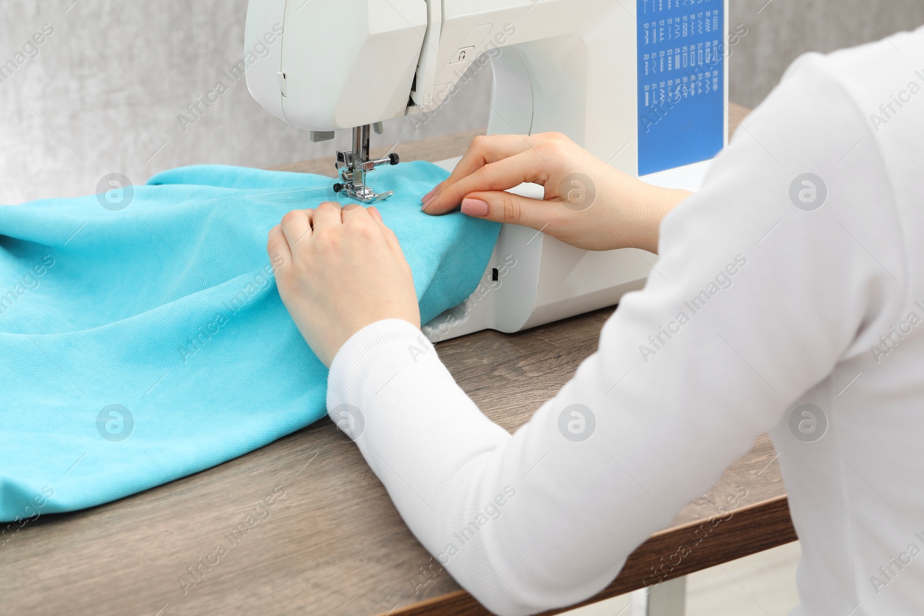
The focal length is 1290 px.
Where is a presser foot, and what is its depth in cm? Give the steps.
Pixel: (360, 168)
Opposite edges: (360, 126), (360, 202)
Span in the image = 202 − 126 = 76 px
Real span ≈ 5.5 cm
Distance = focal length × real span ÷ span in the image = 1290 × 5.5 ÷ 76 = 93.4 cm
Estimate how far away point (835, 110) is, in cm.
58.3
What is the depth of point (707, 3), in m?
1.012
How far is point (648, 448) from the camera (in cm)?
61.4
